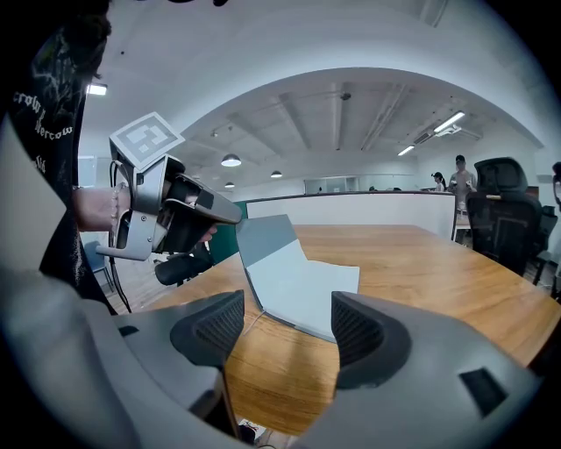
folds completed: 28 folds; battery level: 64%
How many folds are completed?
28 folds have been completed.
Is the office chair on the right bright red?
No, the office chair on the right is black.
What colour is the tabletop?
Light brown wood
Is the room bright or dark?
Brightly lit
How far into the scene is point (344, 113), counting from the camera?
313 cm
